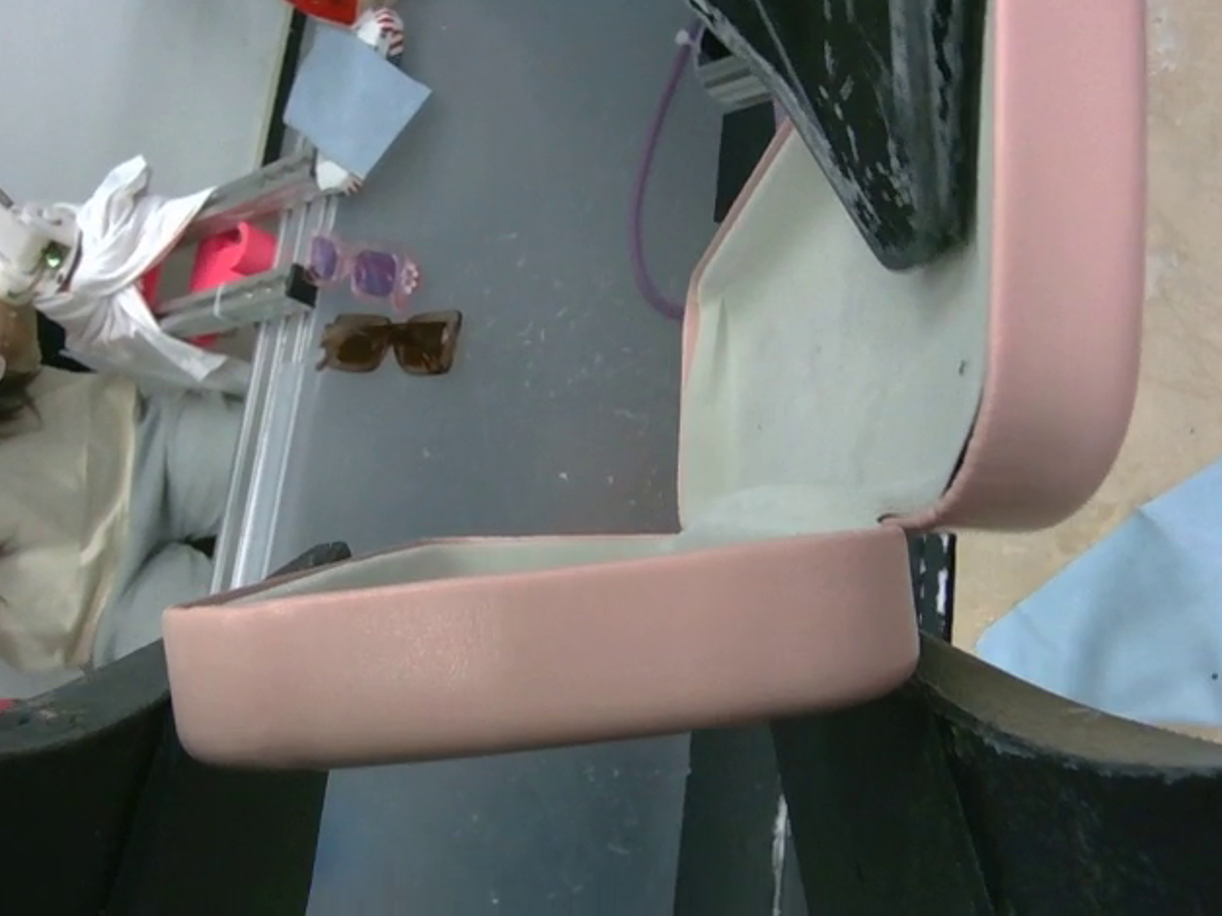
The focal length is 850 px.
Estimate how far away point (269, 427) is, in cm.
71.2
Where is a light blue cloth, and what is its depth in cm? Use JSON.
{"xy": [355, 98], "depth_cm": 66.5}
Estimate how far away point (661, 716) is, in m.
0.067
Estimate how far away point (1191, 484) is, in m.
0.305
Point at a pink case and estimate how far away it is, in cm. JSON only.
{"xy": [911, 398], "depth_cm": 9.6}
